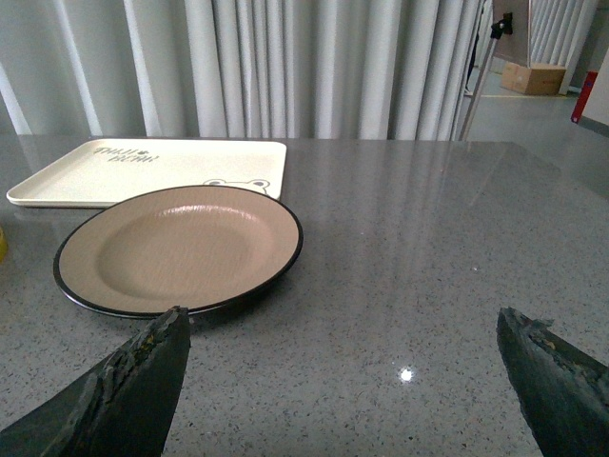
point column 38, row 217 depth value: 493 millimeters.
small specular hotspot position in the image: column 407, row 374
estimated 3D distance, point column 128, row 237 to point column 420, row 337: 307 millimeters.
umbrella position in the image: Umbrella not found.
